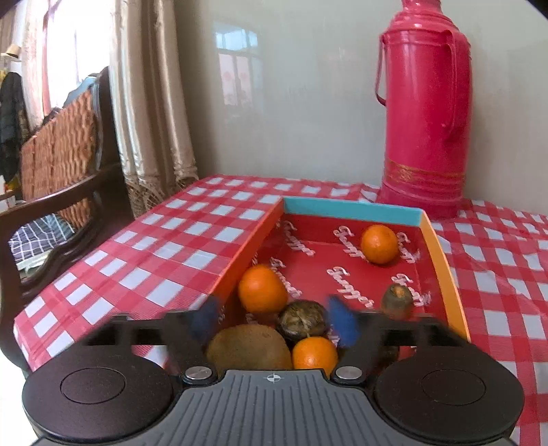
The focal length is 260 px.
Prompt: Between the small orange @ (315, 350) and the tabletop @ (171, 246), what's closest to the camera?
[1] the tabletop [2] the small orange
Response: [2] the small orange

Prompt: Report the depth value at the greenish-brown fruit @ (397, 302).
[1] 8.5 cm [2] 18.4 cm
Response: [2] 18.4 cm

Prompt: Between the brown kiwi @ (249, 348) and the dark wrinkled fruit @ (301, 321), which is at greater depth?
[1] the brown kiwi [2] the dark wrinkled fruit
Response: [2] the dark wrinkled fruit

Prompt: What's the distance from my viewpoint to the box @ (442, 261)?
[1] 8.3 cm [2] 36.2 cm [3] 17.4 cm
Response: [3] 17.4 cm

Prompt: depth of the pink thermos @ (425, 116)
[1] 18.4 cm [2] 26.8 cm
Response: [2] 26.8 cm

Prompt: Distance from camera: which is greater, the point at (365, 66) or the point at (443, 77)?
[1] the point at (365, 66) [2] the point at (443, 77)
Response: [1] the point at (365, 66)

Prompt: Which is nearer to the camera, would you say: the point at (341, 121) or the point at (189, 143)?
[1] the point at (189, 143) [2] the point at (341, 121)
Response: [2] the point at (341, 121)

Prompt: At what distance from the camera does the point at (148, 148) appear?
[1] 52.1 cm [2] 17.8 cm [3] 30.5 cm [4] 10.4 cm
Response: [1] 52.1 cm

